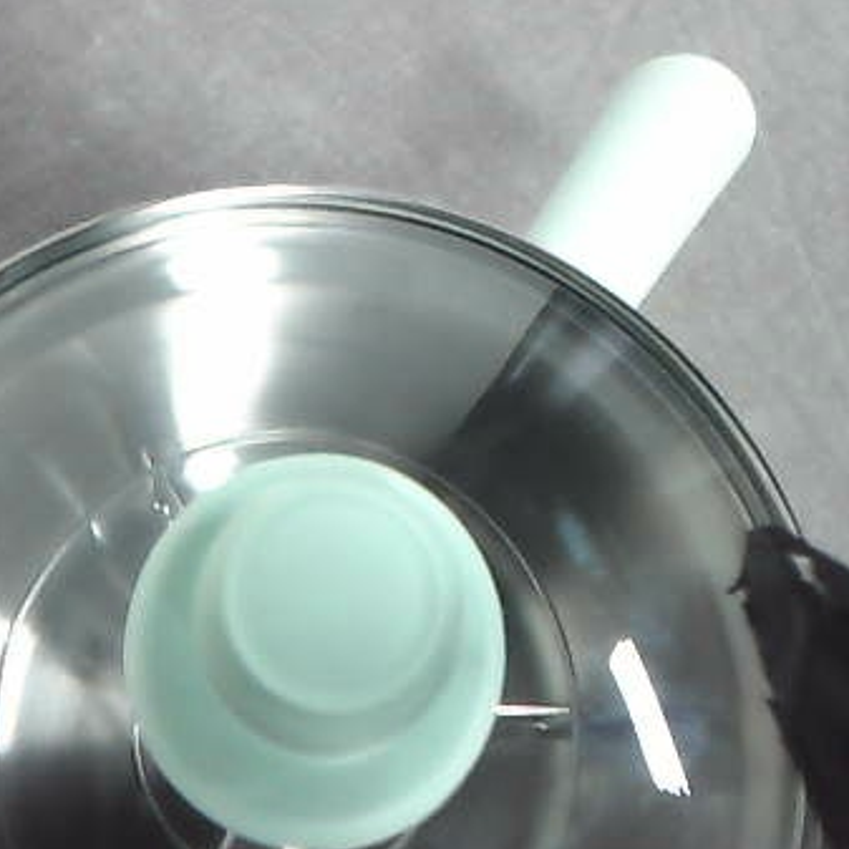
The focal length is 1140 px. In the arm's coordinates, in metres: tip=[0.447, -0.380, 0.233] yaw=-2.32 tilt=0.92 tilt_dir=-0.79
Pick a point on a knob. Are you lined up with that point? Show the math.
Knob: pixel (316, 646)
Going straight down, the gripper lands at: (371, 588)
Offset right in the picture ≈ -0.007 m
Offset up in the picture ≈ -0.006 m
Picture right, in the arm's axes = (cos(yaw), sin(yaw)) = (cos(-2.32), sin(-2.32)) = (-0.681, -0.732)
Picture up, in the arm's axes = (-sin(yaw), cos(yaw)) = (0.732, -0.681)
Move = offset right * picture right + offset up * picture up = -0.007 * (-0.681, -0.732) + (-0.006) * (0.732, -0.681) = (0.000, 0.009) m
Goal = tip + move = (0.447, -0.380) + (0.000, 0.009) = (0.447, -0.371) m
Distance to move = sqrt(0.000^2 + 0.009^2) = 0.009 m
Lined up (within 0.02 m)? 0.009 < 0.02, so yes
